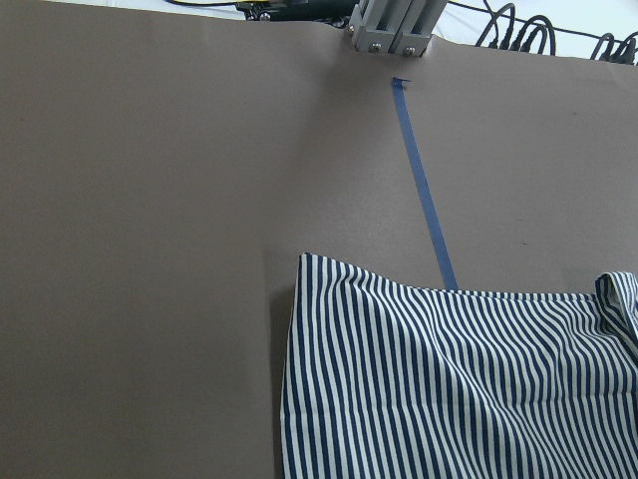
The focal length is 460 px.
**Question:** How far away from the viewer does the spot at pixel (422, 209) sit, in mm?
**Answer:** It's 345 mm away.

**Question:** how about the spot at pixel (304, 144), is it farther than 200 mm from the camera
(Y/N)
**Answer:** Y

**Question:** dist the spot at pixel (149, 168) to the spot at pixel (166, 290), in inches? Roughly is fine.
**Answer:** Roughly 3 in in a straight line.

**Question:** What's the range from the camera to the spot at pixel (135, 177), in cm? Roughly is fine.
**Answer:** Its depth is about 30 cm.

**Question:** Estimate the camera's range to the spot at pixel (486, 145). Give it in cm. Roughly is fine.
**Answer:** It's 39 cm away.

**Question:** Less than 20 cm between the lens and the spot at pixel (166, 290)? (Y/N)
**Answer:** N

